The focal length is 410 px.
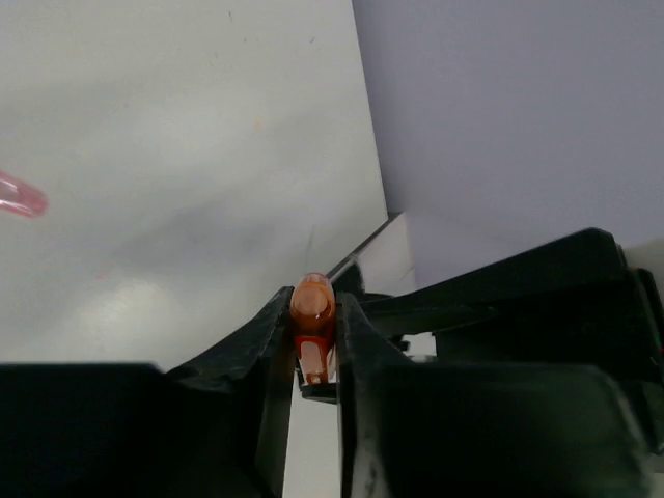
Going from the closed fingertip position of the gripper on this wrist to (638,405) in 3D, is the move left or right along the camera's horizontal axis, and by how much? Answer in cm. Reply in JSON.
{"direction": "right", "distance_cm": 10.1}

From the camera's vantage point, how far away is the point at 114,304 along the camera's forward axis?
0.380m

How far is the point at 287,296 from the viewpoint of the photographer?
0.436 ft

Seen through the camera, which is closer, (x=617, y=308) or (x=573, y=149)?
(x=617, y=308)

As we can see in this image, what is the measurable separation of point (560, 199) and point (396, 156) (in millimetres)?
290

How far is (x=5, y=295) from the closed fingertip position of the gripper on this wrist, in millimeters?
294

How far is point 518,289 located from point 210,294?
0.377m

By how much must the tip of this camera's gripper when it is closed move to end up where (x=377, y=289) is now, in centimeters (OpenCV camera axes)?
(9.1, 5.4, 62.2)

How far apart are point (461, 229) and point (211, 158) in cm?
50.0

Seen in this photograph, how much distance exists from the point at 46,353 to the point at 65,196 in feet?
0.432

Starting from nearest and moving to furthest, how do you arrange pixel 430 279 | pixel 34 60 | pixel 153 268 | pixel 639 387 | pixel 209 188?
pixel 639 387 < pixel 34 60 < pixel 153 268 < pixel 209 188 < pixel 430 279

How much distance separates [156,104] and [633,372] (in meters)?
0.419

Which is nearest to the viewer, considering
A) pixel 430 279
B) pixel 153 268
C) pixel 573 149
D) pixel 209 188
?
pixel 153 268

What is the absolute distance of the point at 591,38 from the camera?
21.02 inches

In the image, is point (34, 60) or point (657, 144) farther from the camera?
point (657, 144)

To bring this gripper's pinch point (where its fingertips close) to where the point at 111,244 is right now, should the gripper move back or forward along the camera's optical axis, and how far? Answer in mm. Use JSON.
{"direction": "forward", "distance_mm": 222}

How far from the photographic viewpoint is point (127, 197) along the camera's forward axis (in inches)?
14.93

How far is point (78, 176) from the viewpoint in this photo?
34.4cm

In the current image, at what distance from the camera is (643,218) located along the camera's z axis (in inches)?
23.48

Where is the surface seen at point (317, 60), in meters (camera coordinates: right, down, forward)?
(-0.020, -0.276, 0.584)

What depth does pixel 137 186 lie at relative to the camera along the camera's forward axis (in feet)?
1.268

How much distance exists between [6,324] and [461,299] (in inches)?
13.39

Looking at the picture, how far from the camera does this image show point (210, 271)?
18.33 inches

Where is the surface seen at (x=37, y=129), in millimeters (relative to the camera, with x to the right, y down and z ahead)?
(-231, -97, 317)

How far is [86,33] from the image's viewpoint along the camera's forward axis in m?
0.339

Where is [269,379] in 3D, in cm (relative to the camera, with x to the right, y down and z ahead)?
(-1.2, 2.5, 7.9)
